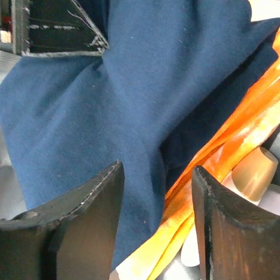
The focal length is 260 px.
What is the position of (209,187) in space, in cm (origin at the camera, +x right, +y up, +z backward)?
(2.8, -1.9, -9.9)

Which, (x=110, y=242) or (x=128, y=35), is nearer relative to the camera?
(x=110, y=242)

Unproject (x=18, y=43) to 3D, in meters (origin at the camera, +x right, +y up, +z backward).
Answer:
(-0.092, 0.073, -0.204)

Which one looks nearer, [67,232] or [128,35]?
[67,232]

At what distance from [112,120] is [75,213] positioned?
115 mm

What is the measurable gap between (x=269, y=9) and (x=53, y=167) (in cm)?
19.8

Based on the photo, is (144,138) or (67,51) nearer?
(144,138)

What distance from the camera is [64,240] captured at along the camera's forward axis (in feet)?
0.23

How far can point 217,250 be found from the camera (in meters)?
0.07

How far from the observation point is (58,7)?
0.681ft

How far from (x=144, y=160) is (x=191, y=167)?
3.6 cm

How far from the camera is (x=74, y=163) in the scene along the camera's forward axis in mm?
193

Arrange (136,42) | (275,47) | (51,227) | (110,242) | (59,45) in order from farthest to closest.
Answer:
1. (59,45)
2. (136,42)
3. (275,47)
4. (110,242)
5. (51,227)

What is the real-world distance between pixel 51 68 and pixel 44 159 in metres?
0.08

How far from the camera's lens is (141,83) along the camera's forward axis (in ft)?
0.58

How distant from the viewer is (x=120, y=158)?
178mm

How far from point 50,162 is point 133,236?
0.09m

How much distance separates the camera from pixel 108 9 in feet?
0.71

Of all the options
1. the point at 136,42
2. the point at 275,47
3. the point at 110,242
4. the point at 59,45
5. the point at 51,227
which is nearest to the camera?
the point at 51,227

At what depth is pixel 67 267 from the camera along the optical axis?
0.238 feet

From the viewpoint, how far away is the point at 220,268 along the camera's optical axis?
0.214 ft

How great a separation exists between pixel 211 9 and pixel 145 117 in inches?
3.28

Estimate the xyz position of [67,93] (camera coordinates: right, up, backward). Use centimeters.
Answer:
(-5.8, 3.7, -21.3)
